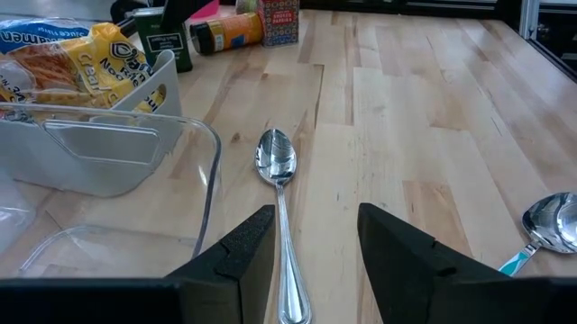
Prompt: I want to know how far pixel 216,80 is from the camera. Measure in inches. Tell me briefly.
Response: Maybe 16.1 in.

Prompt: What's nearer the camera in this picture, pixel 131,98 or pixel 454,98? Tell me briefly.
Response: I'd say pixel 131,98.

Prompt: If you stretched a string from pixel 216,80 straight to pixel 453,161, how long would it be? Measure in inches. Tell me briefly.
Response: Straight line: 12.3 in.

